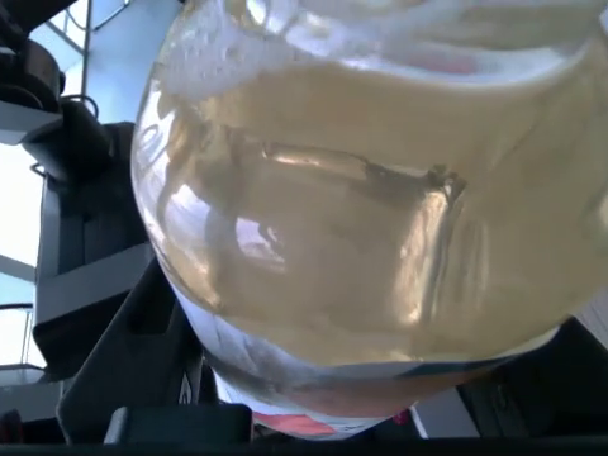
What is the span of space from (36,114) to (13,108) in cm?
2.0

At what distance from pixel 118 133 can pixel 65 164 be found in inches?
3.22

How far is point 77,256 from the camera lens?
455mm

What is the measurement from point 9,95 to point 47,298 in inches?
8.16

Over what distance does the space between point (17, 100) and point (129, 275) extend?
0.659 feet

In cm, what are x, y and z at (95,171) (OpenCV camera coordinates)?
(-25.6, -6.9, 49.7)

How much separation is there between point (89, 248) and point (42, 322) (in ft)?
0.297

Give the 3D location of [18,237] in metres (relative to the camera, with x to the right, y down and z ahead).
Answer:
(-1.266, 0.042, 1.774)

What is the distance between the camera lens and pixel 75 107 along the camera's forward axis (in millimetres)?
455

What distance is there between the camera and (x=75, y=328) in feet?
1.359

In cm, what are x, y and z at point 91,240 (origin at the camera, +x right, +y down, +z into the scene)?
(-24.3, 1.4, 46.4)

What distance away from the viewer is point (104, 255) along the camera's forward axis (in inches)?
17.72

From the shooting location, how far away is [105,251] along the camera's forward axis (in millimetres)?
452

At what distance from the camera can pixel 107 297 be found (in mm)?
412

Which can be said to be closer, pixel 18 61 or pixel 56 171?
pixel 18 61

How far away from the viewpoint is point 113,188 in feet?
1.624

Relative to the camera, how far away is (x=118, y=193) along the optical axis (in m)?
0.491

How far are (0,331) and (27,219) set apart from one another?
508 millimetres

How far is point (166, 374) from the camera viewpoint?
7.1cm
